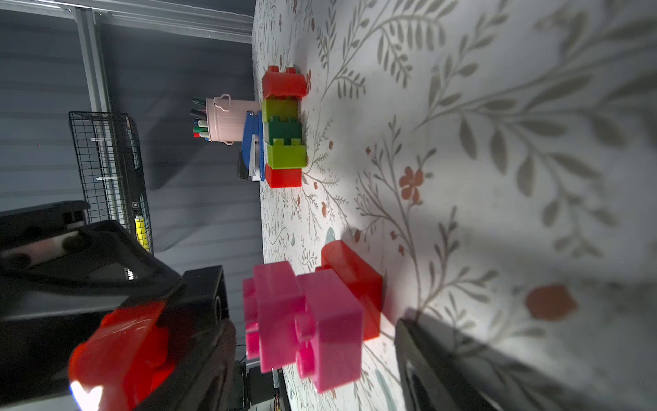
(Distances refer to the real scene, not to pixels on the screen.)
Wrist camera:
1. How much distance lies between pixel (552, 253) and pixel (452, 33), point to point?
approx. 6.0 cm
2. Could you work out the distance between pixel (309, 117) and pixel (399, 107)?
approx. 12.1 cm
3. Straight-line distance, pixel (485, 177) to pixel (284, 357)?
approx. 9.5 cm
4. Which sits closer to the camera, pixel (552, 253) or pixel (399, 107), in this frame?
pixel (552, 253)
